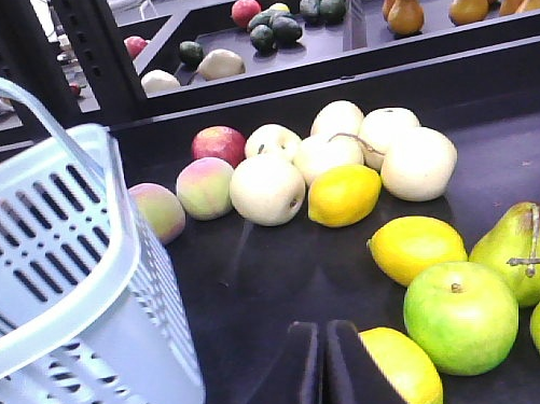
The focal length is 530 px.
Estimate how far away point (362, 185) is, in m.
0.57
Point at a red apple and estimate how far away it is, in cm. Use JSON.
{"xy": [223, 142], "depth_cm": 70.7}
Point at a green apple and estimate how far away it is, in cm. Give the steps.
Position in the image: (460, 305)
Edge pixels: (404, 318), (517, 318)
Size in the image = 517 − 404 = 113 px
Real size ≈ 7.7 cm
Distance from the camera = focal length × real size / size in the image = 530 × 7.7 / 113 = 36.1 cm
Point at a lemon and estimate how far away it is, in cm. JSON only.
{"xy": [404, 364], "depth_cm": 35.3}
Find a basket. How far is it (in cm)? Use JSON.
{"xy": [88, 382], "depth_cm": 30.0}
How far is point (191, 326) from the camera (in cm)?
50.6
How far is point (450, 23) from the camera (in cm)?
113.7
